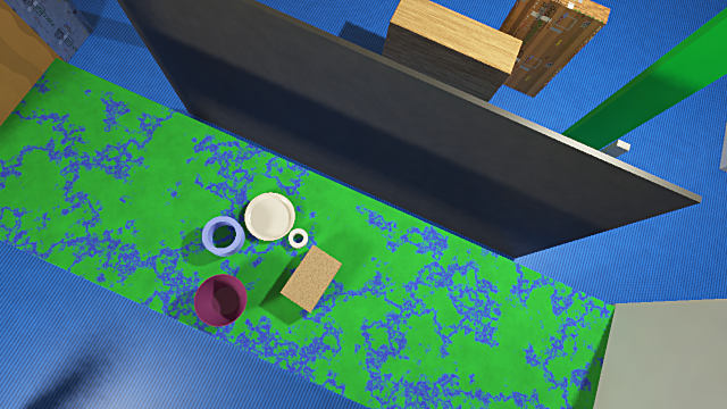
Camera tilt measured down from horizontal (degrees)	73
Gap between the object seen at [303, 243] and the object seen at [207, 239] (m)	0.126
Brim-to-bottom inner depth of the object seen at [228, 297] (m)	0.056
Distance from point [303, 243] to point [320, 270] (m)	0.100
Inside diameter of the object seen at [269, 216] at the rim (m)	0.138
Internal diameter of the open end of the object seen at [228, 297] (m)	0.129
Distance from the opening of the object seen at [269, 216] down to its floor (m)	0.013
